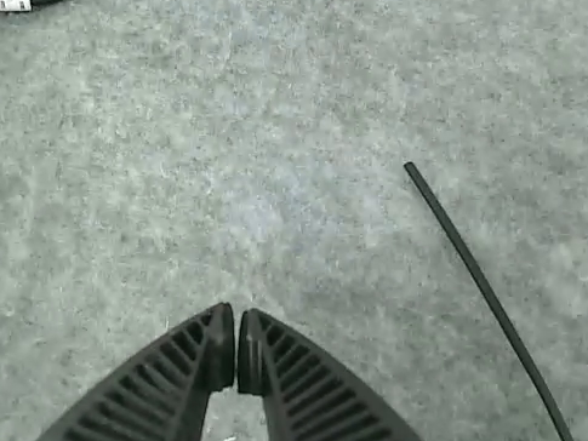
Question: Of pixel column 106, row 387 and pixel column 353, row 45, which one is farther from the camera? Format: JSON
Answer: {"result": "pixel column 353, row 45"}

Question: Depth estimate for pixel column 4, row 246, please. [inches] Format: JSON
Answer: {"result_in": 8.1}

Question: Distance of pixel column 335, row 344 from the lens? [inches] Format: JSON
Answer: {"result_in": 8.1}

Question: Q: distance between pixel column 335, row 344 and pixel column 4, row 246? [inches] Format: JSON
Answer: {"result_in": 5.2}

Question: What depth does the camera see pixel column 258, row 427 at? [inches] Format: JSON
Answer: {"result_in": 7.7}

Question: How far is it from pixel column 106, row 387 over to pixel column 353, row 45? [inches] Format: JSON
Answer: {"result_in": 7.7}

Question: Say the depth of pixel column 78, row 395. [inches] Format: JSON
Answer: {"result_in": 7.6}

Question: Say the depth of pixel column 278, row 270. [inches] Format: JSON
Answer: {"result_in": 8.4}

